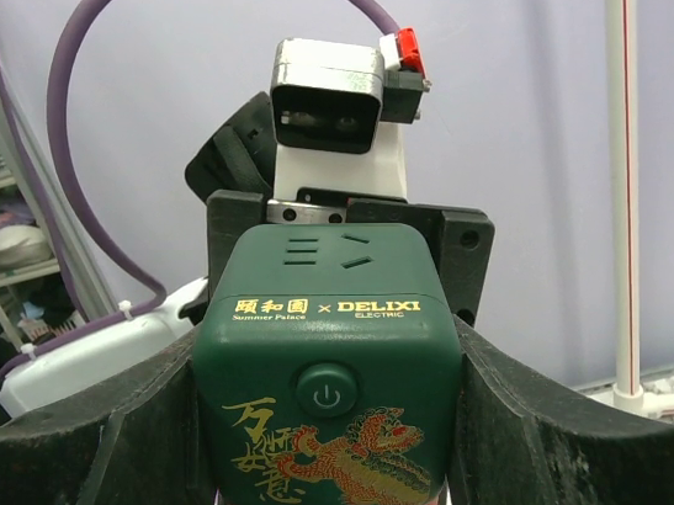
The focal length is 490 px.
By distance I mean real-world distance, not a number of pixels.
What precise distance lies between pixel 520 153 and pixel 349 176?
44.8 centimetres

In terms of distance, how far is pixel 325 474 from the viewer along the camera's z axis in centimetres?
10.7

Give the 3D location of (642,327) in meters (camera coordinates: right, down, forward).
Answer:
(0.448, 0.109, 0.685)

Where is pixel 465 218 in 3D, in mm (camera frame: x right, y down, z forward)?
(52, -14, 195)

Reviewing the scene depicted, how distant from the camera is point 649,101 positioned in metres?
0.568

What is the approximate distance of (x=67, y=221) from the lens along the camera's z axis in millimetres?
601

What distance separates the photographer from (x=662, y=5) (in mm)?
530

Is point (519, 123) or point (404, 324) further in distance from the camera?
point (519, 123)

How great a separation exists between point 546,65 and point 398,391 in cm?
56.7

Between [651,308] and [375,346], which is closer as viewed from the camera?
[375,346]

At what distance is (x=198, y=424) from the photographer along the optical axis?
0.109 m

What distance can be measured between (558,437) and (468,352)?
0.048 metres

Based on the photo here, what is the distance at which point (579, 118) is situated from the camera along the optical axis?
57.5 cm

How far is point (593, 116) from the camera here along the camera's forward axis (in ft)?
1.882

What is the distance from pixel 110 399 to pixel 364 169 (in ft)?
0.485

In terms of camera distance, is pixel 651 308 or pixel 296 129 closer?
pixel 296 129

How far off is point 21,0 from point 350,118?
539mm

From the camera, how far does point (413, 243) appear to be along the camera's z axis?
0.126 m

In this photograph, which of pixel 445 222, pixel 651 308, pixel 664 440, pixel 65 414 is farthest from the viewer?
pixel 651 308

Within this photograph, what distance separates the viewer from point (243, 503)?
0.110 meters

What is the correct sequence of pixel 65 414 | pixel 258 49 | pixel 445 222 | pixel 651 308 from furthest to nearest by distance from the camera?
pixel 651 308 > pixel 258 49 > pixel 445 222 > pixel 65 414

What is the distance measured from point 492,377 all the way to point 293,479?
0.050 m

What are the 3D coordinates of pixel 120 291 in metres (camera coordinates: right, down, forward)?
(-0.292, 0.052, 0.660)
